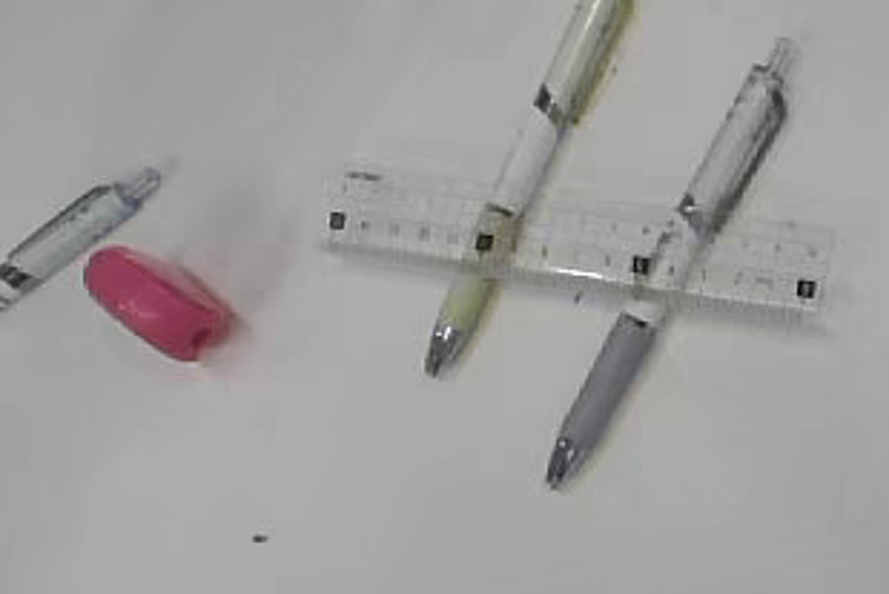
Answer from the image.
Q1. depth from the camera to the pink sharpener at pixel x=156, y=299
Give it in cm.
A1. 42.7cm.

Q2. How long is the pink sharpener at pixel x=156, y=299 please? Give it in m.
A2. 0.044m.

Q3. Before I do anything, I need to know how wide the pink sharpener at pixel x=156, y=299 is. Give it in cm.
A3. 2.5cm.

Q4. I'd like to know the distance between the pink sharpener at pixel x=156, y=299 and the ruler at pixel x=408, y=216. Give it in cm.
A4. 8.0cm.

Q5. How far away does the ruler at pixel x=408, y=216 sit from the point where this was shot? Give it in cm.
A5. 43.5cm.

